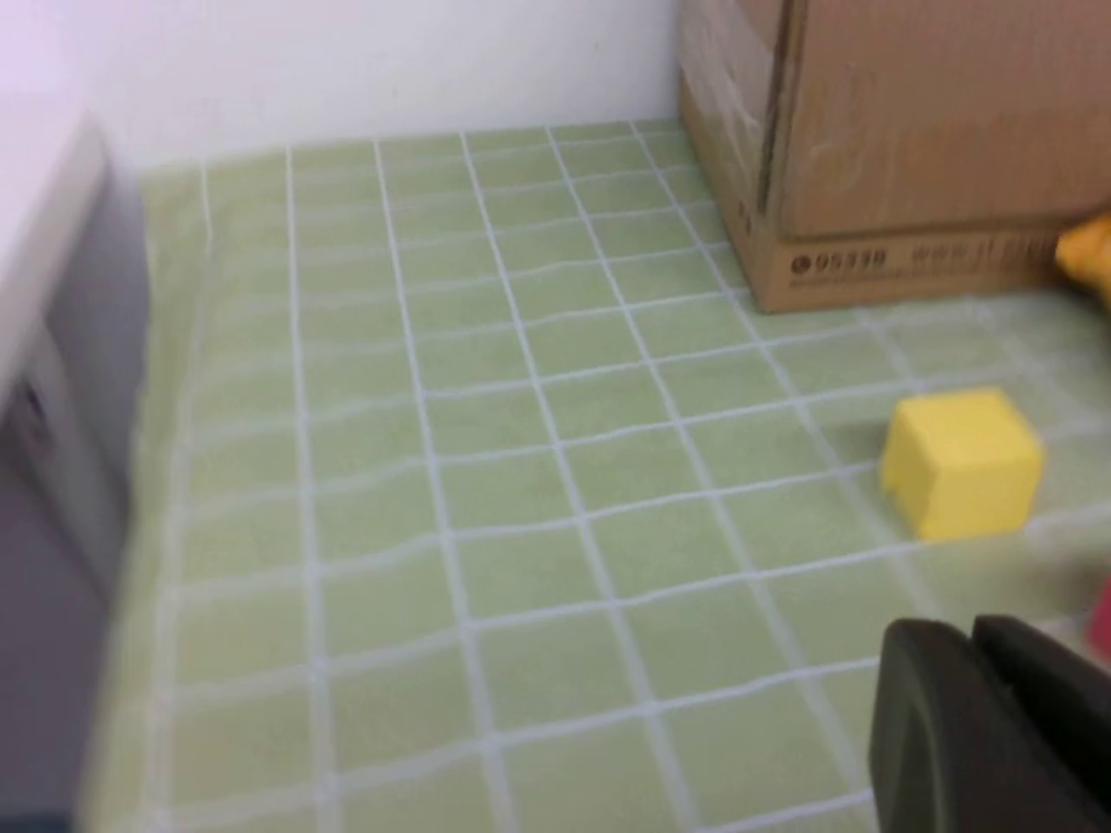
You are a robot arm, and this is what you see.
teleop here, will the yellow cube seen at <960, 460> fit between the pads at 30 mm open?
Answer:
no
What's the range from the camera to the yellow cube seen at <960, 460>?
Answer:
0.348 m
